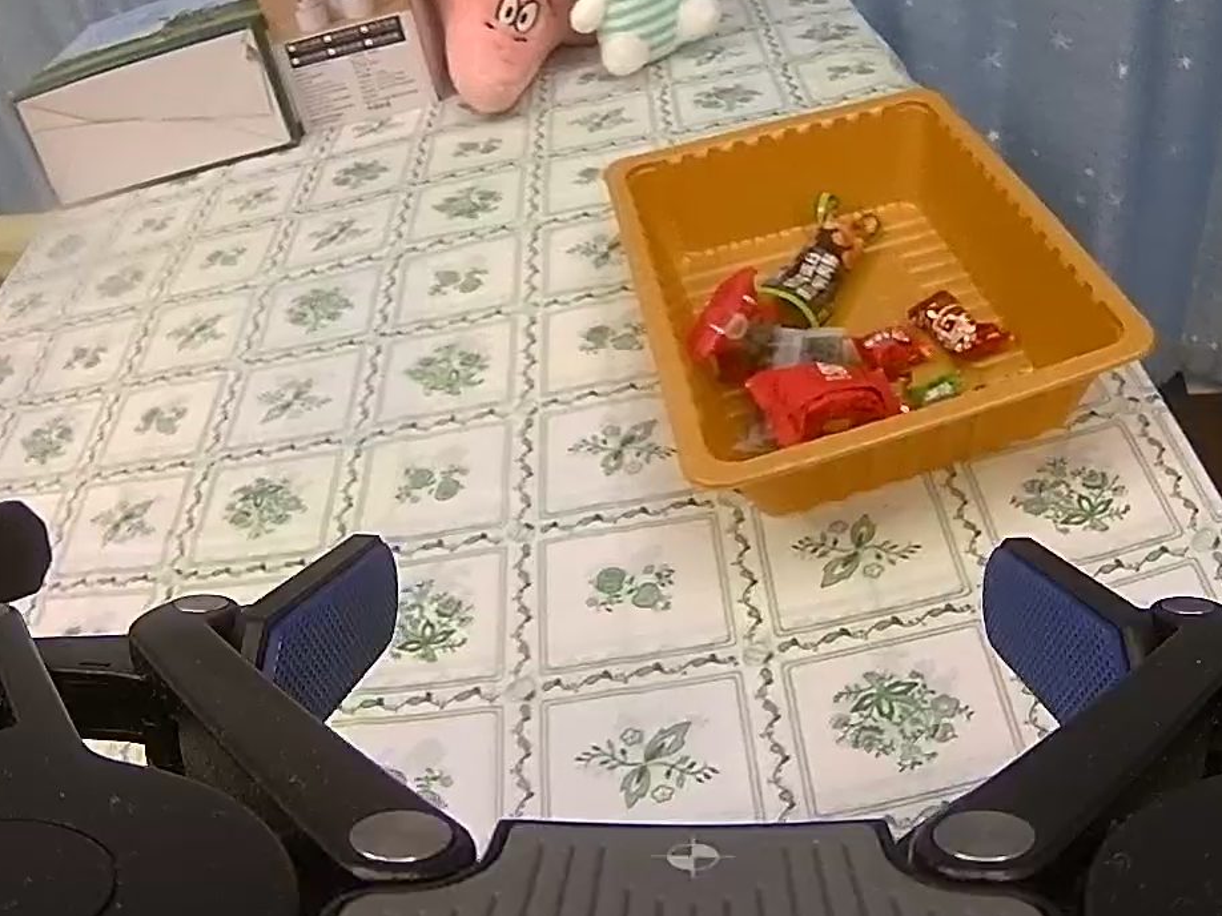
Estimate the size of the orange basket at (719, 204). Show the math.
Real span ≈ 21.3 cm
Edge pixels: (654, 348), (1074, 239)
Span in pixels = √((1074 - 654)² + (348 - 239)²) = 434 px
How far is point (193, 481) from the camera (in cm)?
53.0
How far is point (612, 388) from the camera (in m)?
0.539
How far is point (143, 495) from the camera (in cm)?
52.5
